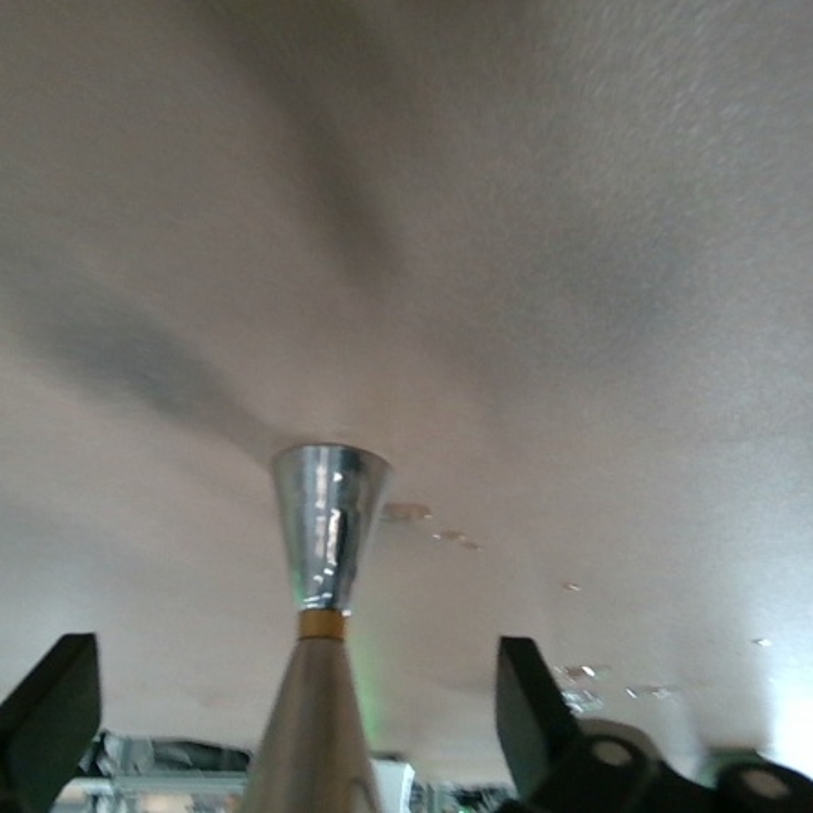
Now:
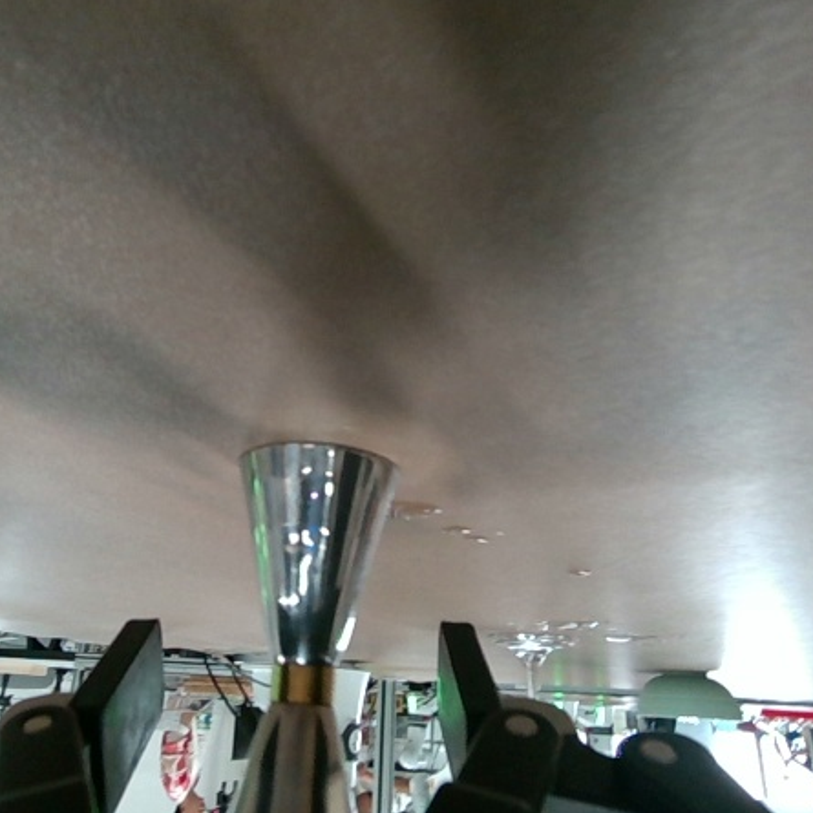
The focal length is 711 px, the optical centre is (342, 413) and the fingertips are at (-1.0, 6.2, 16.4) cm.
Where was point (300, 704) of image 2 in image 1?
[313, 638]
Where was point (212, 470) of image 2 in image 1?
[247, 481]
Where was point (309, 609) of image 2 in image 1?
[323, 558]
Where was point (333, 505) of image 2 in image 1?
[340, 490]
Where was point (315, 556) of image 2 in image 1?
[327, 517]
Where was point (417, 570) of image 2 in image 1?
[431, 596]
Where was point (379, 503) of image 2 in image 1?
[377, 496]
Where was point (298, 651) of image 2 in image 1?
[313, 599]
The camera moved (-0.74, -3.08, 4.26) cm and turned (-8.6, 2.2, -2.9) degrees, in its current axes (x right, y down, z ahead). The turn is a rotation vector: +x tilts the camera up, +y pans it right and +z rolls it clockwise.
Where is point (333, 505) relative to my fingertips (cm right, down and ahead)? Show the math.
Same point in image 1: (340, 490)
Lens distortion: small
With the camera's turn undone = (340, 490) rotated by (8.6, -2.2, 2.9) degrees = (312, 382)
Disparity in y = 382 - 505 = -123 px
Pixels from centre = 382 - 413 = -31 px
Depth = (focal length · move down - pixels from centre · move ahead) / disparity = (711 · (-3.08) - (-31) · 4.26) / (-123) = (-2189.88 - (-132.06)) / (-123) = -2057.82 / (-123) = 16.7 cm
Right of the camera = (x - centre x) · depth / focal length = (333 - 342) · 16.7 / 711 = -0.2 cm
Down from the camera = (y - centre y) · depth / focal length = (505 - 413) · 16.7 / 711 = 2.2 cm
From the fingertips = (right, down, depth) - fingertips = (-0.2, 2.2, 16.7) - (-1.0, 6.2, 16.4) = (0.8, -4.0, 0.3) cm
Would closing now pinch that exact spot? no
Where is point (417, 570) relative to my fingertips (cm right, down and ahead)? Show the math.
Same point in image 1: (431, 596)
Lens distortion: small
With the camera's turn undone = (431, 596) rotated by (8.6, -2.2, 2.9) degrees = (395, 489)
Disparity in y = 489 - 570 = -81 px
Pixels from centre = 489 - 413 = 76 px
Depth = (focal length · move down - pixels from centre · move ahead) / disparity = (711 · (-3.08) - 76 · 4.26) / (-81) = (-2189.88 - 323.76) / (-81) = -2513.64 / (-81) = 31.0 cm
Right of the camera = (x - centre x) · depth / focal length = (417 - 342) · 31.0 / 711 = 3.3 cm
Down from the camera = (y - centre y) · depth / focal length = (570 - 413) · 31.0 / 711 = 6.8 cm
From the fingertips = (right, down, depth) - fingertips = (3.3, 6.8, 31.0) - (-1.0, 6.2, 16.4) = (4.3, 0.6, 14.6) cm
Would closing now pinch that exact spot? no
